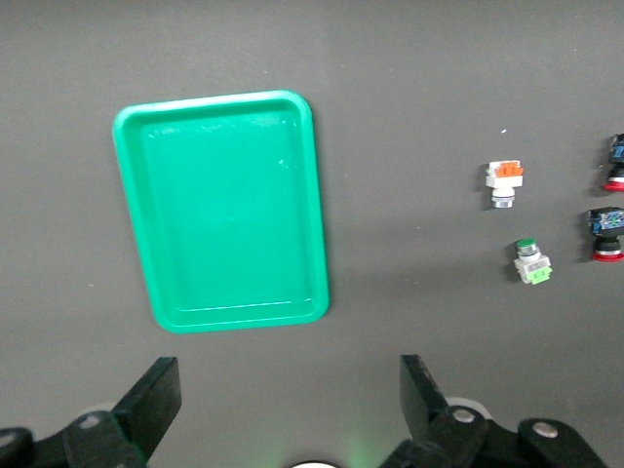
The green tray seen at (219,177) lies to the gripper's left.
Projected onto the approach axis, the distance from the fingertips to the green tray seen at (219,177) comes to 15.2 in.
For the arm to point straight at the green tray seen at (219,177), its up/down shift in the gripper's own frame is 4.5 in up.
